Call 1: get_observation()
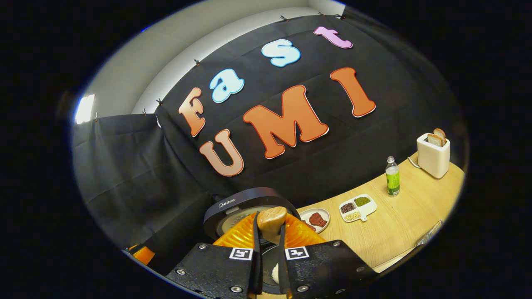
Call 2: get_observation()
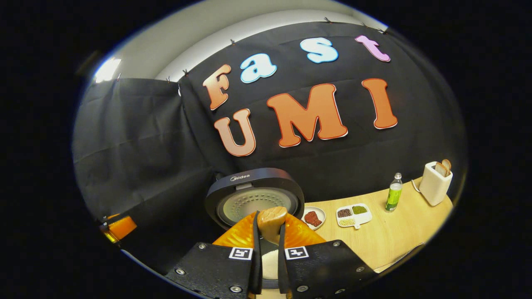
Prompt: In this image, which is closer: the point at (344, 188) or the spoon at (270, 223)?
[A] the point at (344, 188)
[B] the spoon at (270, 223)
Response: B

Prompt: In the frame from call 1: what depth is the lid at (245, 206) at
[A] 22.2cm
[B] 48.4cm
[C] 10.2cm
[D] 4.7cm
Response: A

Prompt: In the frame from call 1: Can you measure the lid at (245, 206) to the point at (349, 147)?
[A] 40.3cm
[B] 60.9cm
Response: B

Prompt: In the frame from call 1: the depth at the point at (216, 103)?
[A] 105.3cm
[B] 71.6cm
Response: B

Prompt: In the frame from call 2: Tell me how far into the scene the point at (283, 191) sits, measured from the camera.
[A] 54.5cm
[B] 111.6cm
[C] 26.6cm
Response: C

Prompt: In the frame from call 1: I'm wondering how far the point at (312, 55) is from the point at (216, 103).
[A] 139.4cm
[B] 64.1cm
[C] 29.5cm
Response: B

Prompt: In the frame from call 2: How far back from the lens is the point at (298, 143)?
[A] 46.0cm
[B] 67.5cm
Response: B

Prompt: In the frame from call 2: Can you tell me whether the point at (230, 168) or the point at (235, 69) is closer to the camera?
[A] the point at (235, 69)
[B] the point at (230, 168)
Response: A

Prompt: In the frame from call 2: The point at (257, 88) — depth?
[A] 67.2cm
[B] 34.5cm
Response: A

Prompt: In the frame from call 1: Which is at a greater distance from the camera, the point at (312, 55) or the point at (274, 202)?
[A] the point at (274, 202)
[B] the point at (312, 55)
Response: B

